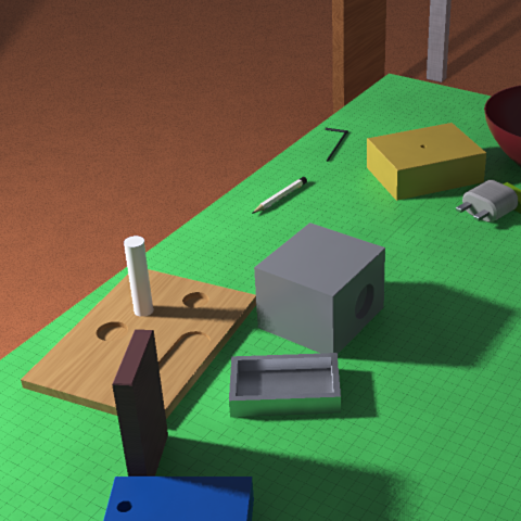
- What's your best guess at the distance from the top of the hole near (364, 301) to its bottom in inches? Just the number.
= 0.3
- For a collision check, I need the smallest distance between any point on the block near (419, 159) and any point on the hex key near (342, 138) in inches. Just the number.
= 1.7
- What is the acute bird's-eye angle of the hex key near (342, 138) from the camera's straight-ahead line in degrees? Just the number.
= 23
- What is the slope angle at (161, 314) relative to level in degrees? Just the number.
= 0
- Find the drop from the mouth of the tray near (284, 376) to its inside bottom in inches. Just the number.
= 0.4
